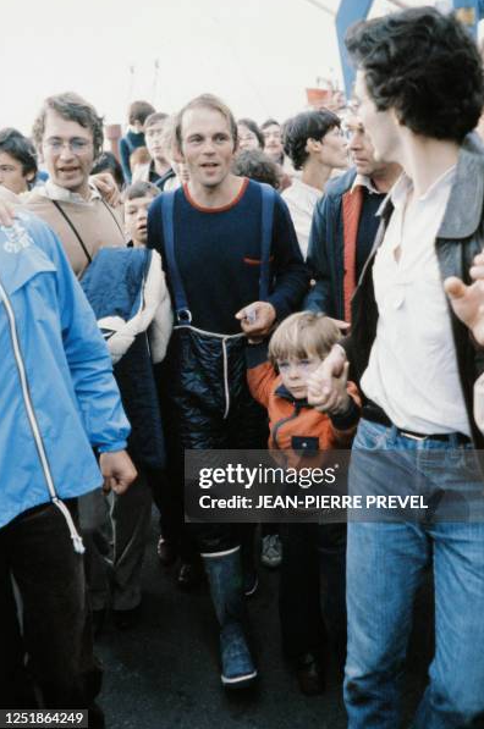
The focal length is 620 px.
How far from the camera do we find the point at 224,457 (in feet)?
8.04

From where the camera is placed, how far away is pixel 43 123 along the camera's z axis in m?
2.51

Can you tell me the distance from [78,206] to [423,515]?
1775 mm

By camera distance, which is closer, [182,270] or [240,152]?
[182,270]

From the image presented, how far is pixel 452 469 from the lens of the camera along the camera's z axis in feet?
4.77

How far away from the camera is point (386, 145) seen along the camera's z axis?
5.03ft

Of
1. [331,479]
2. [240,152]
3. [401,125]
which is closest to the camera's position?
[401,125]

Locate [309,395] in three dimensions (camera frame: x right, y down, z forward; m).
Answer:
(0.19, 0.08, 1.72)

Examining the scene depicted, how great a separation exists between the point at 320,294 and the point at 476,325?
4.40 feet

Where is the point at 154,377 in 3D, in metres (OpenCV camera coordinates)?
(-0.35, 0.05, 2.50)

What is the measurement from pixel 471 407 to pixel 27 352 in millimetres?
1056

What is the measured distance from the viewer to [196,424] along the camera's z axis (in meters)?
2.40

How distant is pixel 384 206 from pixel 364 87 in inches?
13.0

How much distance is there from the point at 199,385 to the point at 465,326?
1250mm

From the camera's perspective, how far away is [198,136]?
2.35 metres

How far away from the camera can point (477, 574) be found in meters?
1.45

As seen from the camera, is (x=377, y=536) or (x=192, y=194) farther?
(x=192, y=194)

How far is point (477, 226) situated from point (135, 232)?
2048 mm

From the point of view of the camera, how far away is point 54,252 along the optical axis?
172cm

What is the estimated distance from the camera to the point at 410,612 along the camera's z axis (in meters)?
1.68

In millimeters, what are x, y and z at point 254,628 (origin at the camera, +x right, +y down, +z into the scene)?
(55, 1131, 2668)

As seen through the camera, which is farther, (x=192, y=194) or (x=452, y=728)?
(x=192, y=194)

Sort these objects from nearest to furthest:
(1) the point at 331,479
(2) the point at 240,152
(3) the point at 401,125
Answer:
1. (3) the point at 401,125
2. (1) the point at 331,479
3. (2) the point at 240,152
